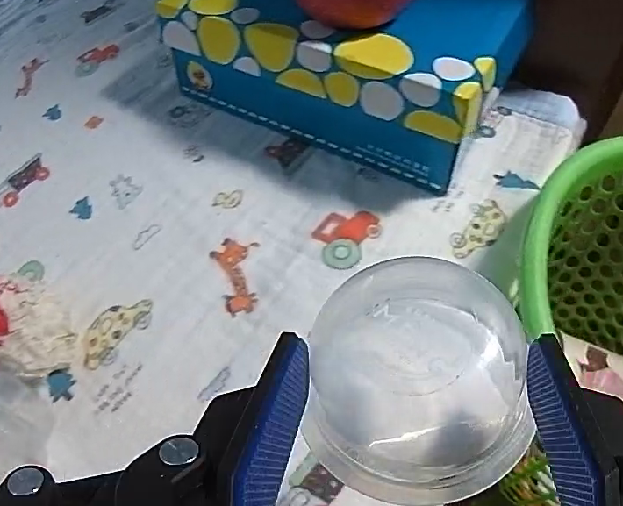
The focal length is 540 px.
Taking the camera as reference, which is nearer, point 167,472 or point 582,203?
point 167,472

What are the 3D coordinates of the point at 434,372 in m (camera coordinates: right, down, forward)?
(0.032, 0.033, 0.141)

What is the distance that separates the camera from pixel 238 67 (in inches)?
12.77

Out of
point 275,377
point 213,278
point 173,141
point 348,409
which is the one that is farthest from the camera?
point 173,141

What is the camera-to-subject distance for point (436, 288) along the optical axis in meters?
0.155

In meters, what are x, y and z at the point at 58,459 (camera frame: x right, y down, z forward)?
(-0.134, 0.106, 0.242)

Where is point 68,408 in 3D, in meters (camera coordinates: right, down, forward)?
(-0.132, 0.082, 0.258)

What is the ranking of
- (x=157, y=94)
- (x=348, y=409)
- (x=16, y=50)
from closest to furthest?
(x=348, y=409) → (x=157, y=94) → (x=16, y=50)

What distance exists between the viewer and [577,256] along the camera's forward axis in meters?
0.363

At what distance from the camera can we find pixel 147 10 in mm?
470

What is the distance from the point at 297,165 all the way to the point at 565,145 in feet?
0.615

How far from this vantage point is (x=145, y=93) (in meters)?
0.397

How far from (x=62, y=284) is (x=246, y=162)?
144 millimetres

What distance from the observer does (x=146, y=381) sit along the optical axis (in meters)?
0.269

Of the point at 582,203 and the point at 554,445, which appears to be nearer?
the point at 554,445

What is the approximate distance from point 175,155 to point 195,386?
164 mm

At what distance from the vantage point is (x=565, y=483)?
8.4 cm

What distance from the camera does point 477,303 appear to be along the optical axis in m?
0.152

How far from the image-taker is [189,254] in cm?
31.4

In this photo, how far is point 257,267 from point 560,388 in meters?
0.228

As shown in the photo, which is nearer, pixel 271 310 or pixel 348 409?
pixel 348 409

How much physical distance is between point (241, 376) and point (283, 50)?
182 mm

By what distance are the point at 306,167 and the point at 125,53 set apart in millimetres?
213
